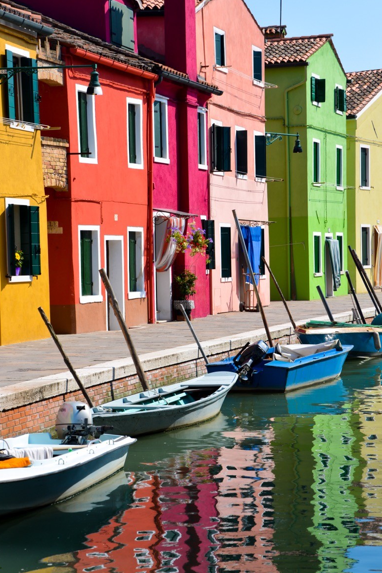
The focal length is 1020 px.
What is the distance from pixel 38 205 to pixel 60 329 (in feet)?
8.90

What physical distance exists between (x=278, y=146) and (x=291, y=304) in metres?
6.00

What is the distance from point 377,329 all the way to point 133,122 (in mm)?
7251

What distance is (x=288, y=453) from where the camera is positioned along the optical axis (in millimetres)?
12023

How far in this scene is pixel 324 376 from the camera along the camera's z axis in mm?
18816

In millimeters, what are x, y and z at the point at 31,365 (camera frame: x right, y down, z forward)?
(-2287, 1142, 14716)

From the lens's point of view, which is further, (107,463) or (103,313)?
(103,313)

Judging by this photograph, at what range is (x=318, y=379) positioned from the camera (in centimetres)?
1857

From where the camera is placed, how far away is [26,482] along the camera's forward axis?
8945 mm

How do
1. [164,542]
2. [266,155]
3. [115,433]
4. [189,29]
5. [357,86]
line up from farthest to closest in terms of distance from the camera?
[357,86] > [266,155] > [189,29] > [115,433] > [164,542]

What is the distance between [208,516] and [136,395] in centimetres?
448

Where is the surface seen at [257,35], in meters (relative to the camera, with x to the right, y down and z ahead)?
(2.02, -7.62, 31.15)

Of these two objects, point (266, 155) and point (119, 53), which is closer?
point (119, 53)

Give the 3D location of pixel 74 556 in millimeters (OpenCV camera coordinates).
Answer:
(-914, 2116, 8012)

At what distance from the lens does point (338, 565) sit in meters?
7.57

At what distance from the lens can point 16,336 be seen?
18.5 m

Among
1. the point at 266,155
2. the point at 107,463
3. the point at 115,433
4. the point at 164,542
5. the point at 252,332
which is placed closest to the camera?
the point at 164,542

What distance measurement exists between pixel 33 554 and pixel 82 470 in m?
1.69

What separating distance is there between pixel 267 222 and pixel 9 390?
2077 centimetres

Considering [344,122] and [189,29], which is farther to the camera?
[344,122]

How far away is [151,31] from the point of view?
26573 millimetres

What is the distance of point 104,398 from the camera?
13877mm

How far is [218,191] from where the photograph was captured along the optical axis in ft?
91.9
